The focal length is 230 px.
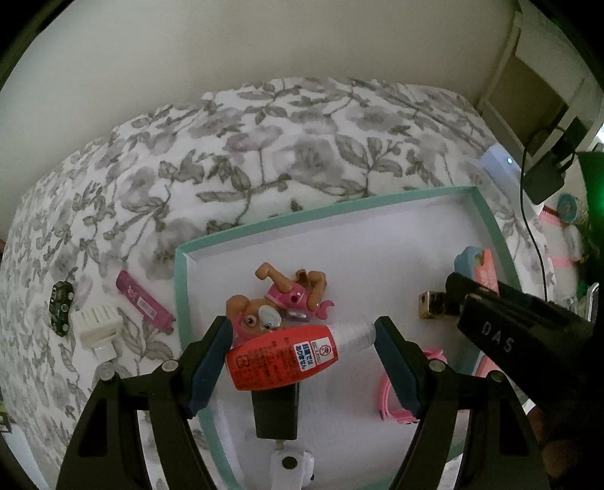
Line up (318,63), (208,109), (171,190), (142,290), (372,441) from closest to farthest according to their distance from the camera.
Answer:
(372,441) < (142,290) < (171,190) < (208,109) < (318,63)

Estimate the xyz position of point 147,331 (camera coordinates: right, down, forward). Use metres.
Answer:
(-0.142, 0.067, 0.174)

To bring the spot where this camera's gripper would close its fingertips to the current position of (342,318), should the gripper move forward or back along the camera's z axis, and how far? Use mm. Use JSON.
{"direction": "forward", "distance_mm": 41}

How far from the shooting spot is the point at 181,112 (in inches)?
10.85

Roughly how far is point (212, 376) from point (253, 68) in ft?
1.444

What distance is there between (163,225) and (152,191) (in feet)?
0.208

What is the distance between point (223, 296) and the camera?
0.590 feet

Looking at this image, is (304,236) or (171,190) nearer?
(304,236)

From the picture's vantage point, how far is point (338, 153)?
0.735 feet

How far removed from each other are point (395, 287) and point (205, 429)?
0.607 feet

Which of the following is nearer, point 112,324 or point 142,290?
point 112,324

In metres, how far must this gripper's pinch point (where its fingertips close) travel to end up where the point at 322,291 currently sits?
0.036

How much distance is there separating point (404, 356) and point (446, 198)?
0.615ft

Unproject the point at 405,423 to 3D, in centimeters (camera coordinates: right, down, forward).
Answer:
(7.9, 12.5, 13.1)

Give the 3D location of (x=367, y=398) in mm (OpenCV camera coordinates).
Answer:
(51, 107, 150)

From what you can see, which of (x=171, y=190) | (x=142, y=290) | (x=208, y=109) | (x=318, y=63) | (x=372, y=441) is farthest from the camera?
(x=318, y=63)

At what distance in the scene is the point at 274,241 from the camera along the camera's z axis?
19.3 cm

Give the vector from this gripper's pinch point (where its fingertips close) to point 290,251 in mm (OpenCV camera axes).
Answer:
(-9, -41, 59)

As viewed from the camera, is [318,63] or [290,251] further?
[318,63]

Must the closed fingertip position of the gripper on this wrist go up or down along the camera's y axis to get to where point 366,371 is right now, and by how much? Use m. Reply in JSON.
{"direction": "down", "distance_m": 0.050}

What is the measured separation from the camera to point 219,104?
27.3cm

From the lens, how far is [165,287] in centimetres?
18.7

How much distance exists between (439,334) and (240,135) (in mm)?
296

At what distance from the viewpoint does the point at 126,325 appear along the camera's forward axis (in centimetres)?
17.5

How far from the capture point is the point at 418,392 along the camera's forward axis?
2.38 inches

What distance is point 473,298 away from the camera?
0.083 m

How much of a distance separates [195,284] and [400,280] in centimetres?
17.1
